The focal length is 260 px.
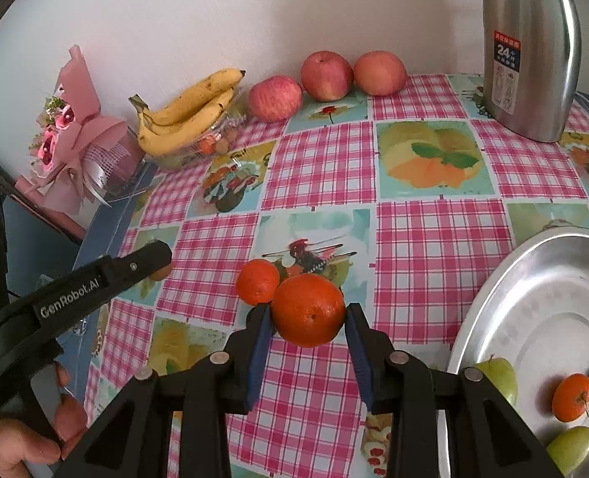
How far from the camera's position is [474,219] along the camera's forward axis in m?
0.176

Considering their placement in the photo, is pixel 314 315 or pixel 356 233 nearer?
pixel 314 315

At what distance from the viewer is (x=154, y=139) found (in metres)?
0.351

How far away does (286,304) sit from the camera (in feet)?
0.375

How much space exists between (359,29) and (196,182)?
0.333 metres

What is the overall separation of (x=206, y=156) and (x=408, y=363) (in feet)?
1.323

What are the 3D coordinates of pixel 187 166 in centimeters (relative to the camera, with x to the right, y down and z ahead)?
(-18.6, -12.6, 40.1)

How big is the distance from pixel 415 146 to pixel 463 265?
13.6cm

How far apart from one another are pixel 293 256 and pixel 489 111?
300mm

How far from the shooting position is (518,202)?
162mm

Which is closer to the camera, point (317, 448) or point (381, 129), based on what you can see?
point (317, 448)

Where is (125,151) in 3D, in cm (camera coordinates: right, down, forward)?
(-33.6, -17.4, 40.3)

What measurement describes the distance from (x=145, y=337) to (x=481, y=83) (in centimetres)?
58.0

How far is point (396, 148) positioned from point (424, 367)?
231mm

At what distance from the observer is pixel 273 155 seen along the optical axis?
0.309m

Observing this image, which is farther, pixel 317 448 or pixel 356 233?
pixel 356 233

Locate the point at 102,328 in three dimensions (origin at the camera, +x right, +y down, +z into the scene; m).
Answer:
(-0.308, 0.140, 0.301)

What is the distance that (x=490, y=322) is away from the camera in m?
0.129

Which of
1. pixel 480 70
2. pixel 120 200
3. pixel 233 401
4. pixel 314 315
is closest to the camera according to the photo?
pixel 233 401

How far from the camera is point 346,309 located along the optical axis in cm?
11.9

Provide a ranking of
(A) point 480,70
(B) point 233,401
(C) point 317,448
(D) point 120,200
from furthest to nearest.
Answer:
1. (D) point 120,200
2. (A) point 480,70
3. (C) point 317,448
4. (B) point 233,401

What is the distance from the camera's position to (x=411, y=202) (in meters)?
0.208

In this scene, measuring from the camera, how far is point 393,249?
0.642 ft
